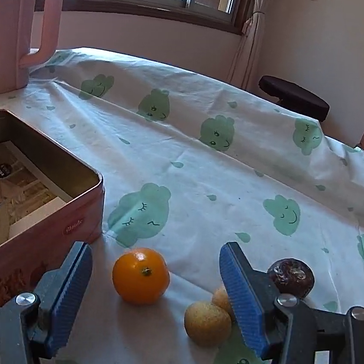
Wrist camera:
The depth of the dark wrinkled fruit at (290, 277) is 17cm.
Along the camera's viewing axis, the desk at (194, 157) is 30cm out.
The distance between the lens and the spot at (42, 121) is 28cm.
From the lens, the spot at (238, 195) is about 26cm away.
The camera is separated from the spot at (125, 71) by 36cm.
